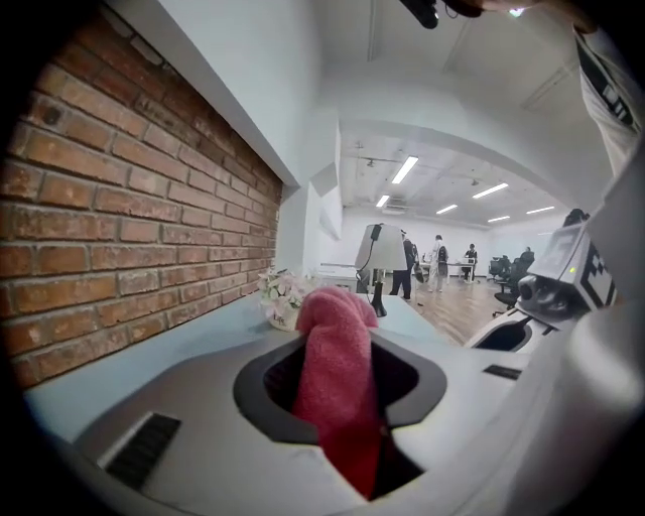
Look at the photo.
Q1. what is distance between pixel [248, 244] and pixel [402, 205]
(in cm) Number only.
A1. 480.8

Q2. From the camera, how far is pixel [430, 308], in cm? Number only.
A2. 240.9

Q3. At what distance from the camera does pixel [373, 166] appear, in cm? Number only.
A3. 308.3

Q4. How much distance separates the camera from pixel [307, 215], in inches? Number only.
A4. 38.7

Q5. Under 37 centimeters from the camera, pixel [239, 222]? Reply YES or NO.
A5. NO

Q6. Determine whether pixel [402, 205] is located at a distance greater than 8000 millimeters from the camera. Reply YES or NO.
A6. NO

